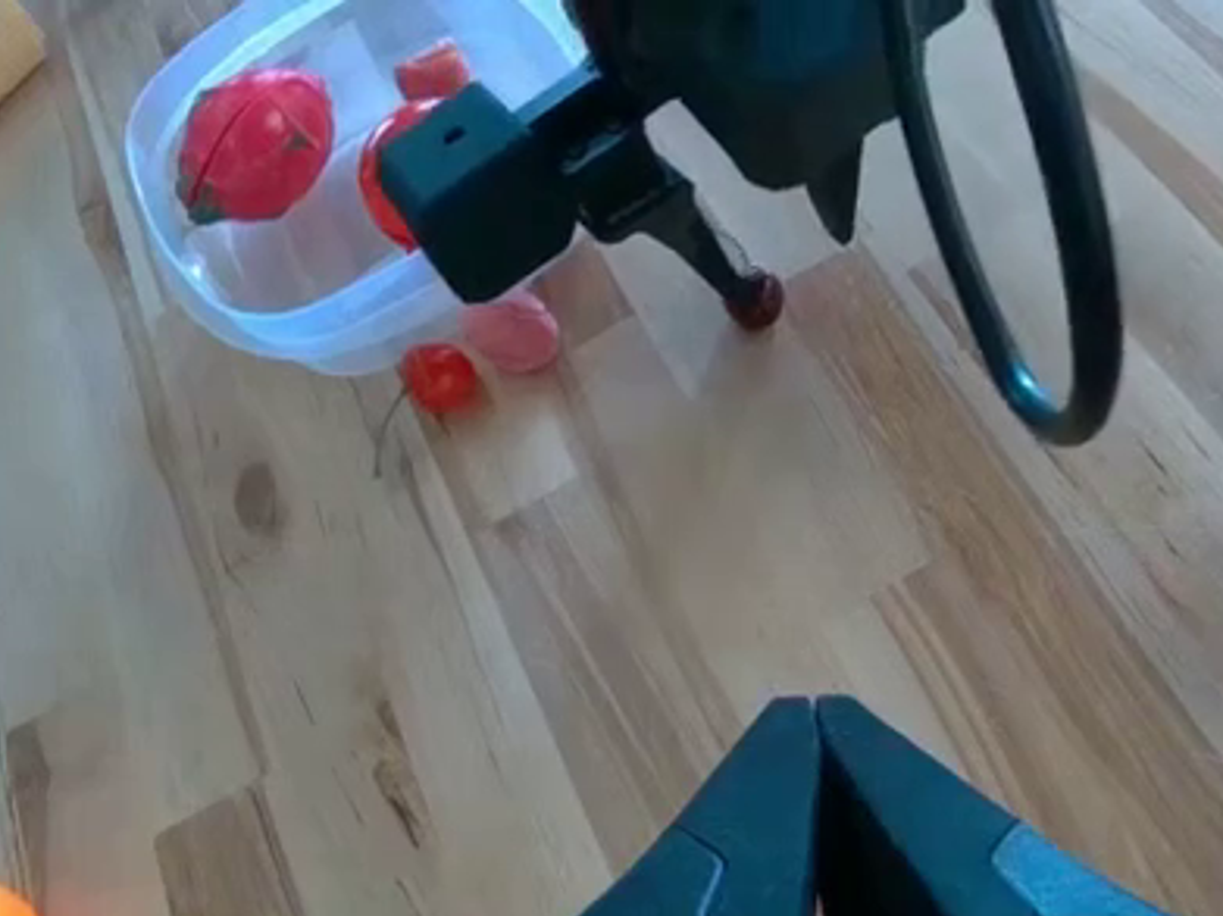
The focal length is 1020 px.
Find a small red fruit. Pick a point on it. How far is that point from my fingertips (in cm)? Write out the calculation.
Where the fingertips would meet: pixel (816, 742), depth ≈ 10.9 cm
Small red fruit: pixel (439, 373), depth ≈ 36.7 cm
Forward = object depth - fingertip depth = 36.7 - 10.9 = 25.8 cm
Right of the fingertips ≈ -11.1 cm
Down from the fingertips ≈ -8.9 cm
Total distance = √(forward² + right² + down²) = √(25.8² + (-11.1)² + (-8.9)²) = 29.5 cm
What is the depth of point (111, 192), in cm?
45.8
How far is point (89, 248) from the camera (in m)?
0.45
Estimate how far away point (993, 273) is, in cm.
35.4
